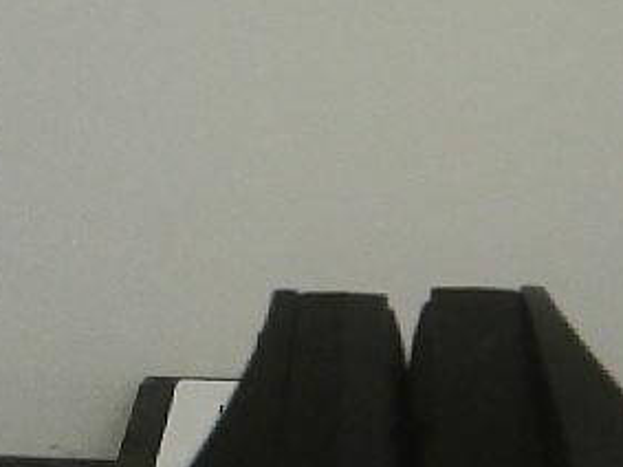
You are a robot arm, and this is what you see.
**Less than 100 centimeters from the camera: is that where the point at (23, 197) is?
(1) No
(2) Yes**
(2)

**The point at (14, 452) or the point at (298, 27), farther from camera?
(1) the point at (298, 27)
(2) the point at (14, 452)**
(2)

**Depth of the point at (588, 289) from the viewer?
(1) 80 centimeters
(2) 144 centimeters**
(1)

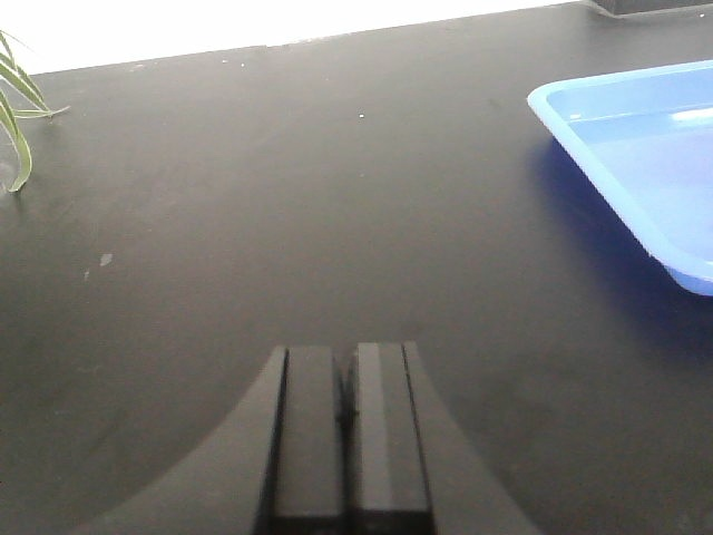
**Less than 20 centimeters from the camera: is that where the point at (656, 50) is?
(1) No
(2) Yes**
(1)

**The point at (707, 475) or the point at (427, 190), farther from camera?
(1) the point at (427, 190)
(2) the point at (707, 475)**
(1)

**Depth of the point at (391, 152) from the viewer?
(1) 46 centimeters
(2) 101 centimeters**
(1)

